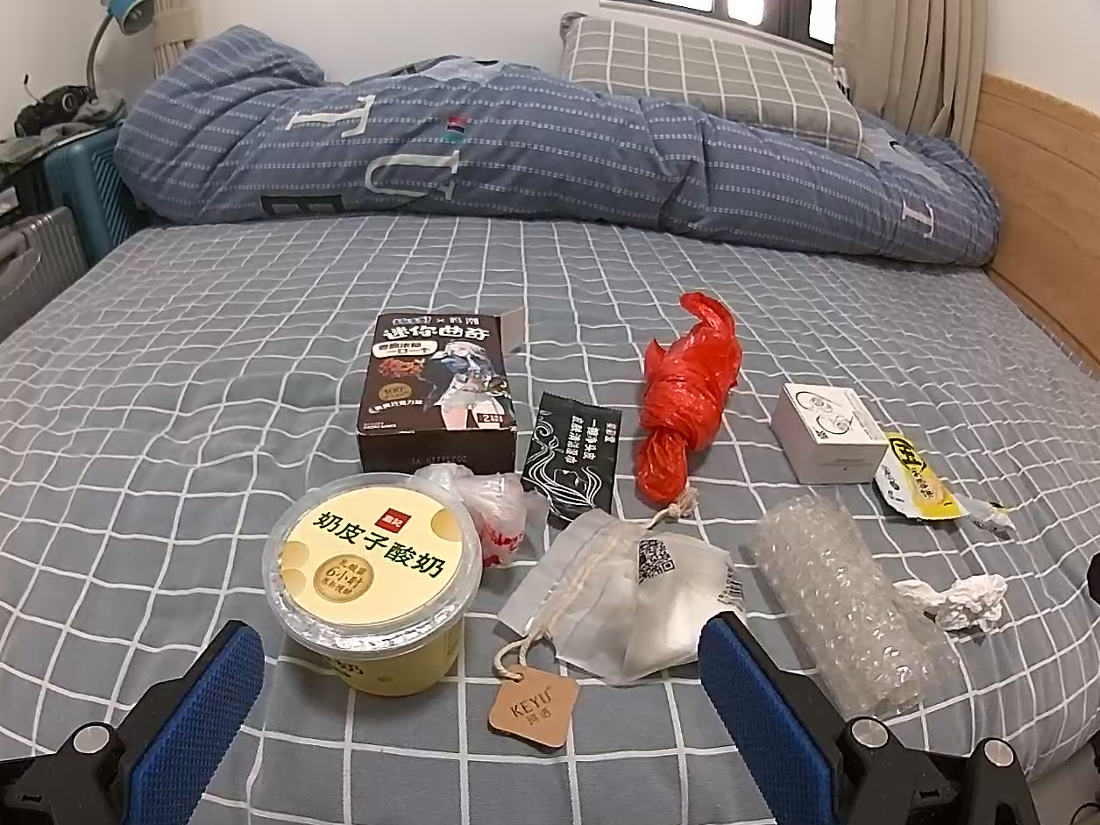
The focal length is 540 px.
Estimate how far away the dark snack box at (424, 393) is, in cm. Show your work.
Real size ≈ 8.8 cm
Opposite edges: (363, 392), (509, 395)
Size in pixels = √((509 − 363)² + (395 − 392)²) = 146 px
Distance = focal length × real size / size in pixels = 540 × 8.8 / 146 = 32.5 cm
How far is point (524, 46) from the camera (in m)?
0.940
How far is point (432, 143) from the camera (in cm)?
71.6
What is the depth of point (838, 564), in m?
0.237
